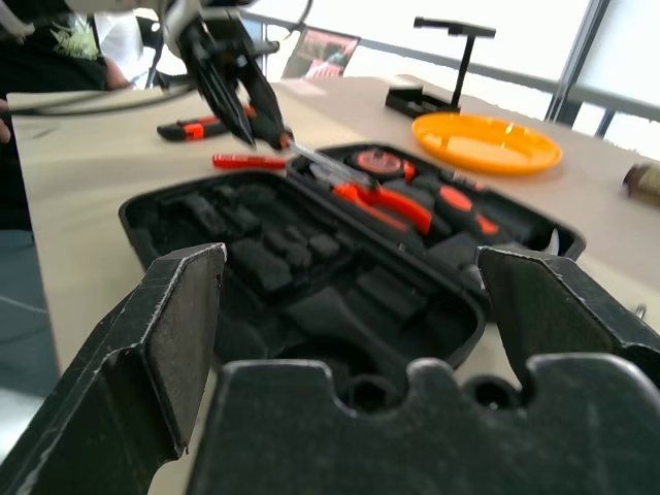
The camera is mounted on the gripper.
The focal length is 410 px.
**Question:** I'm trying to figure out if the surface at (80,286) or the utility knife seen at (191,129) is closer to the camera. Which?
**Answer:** the surface at (80,286)

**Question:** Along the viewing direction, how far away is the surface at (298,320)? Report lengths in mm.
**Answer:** 225 mm

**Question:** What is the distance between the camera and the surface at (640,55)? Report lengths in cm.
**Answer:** 78.3 cm

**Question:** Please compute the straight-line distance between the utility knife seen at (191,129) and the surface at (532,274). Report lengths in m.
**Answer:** 0.478 m

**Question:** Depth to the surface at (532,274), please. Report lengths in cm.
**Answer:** 7.9 cm

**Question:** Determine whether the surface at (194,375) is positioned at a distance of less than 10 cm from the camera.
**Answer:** yep

